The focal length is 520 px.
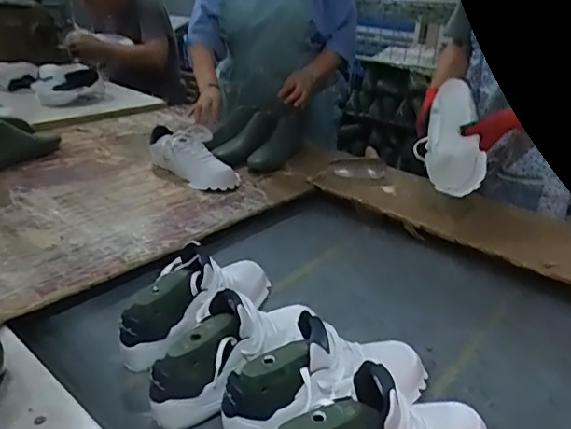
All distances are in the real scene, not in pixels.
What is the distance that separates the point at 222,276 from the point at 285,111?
704 millimetres

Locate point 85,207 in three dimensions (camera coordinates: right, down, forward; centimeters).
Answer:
(-41.5, -1.5, 107.4)

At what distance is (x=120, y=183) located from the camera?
115.3 cm

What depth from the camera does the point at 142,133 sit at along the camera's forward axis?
1.545 meters

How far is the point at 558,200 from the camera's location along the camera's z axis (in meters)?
1.202

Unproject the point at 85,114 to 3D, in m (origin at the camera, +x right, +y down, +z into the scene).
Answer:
(-0.638, -0.320, 1.650)

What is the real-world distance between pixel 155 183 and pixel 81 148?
306 millimetres

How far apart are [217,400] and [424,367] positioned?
0.979 feet

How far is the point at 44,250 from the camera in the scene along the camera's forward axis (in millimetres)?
904

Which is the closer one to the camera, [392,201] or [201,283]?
[201,283]

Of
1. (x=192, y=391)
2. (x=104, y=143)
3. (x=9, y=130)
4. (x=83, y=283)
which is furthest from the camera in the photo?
(x=104, y=143)

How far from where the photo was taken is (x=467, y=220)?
1.086 meters

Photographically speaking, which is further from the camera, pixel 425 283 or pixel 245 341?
pixel 425 283

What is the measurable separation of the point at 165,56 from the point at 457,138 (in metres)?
1.463

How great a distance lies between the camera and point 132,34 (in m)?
2.451

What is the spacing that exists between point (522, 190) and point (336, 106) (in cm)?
65.6

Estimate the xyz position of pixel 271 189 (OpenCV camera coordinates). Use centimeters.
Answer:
(-3.3, -5.7, 119.6)

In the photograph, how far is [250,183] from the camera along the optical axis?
120.0 cm

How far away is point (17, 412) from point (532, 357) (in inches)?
28.17

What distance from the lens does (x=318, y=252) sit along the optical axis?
102.2cm

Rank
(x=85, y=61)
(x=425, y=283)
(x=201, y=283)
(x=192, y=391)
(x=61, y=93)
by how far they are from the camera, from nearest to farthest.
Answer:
(x=192, y=391)
(x=201, y=283)
(x=425, y=283)
(x=61, y=93)
(x=85, y=61)

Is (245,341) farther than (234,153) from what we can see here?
No

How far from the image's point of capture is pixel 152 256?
0.916m
